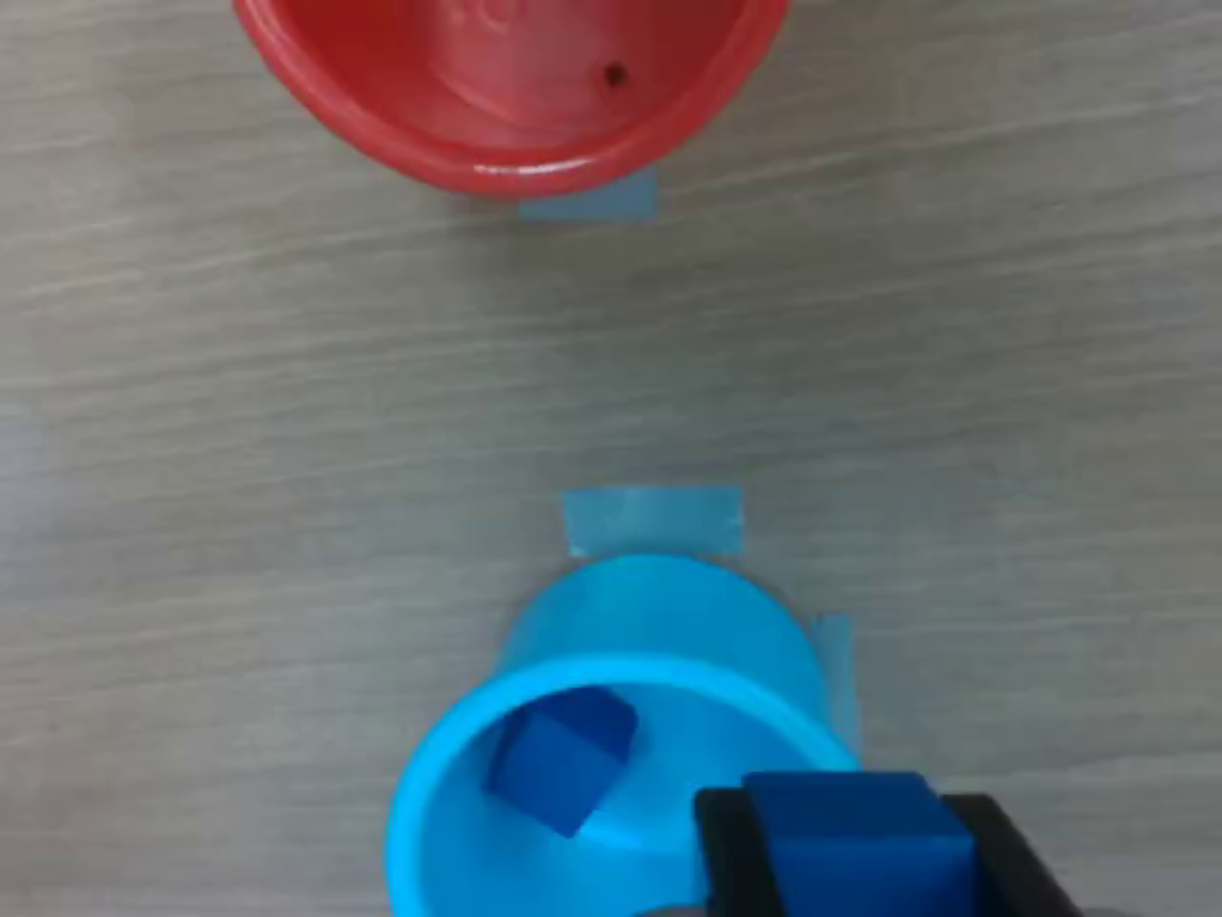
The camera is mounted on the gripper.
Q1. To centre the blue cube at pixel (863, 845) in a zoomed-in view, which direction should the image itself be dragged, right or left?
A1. Left

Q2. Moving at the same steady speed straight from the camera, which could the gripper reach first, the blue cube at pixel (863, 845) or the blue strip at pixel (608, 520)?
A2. The blue cube

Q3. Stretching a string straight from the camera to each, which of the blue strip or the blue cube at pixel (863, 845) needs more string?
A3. The blue strip

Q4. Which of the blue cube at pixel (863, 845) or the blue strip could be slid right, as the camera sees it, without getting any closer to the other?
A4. The blue cube

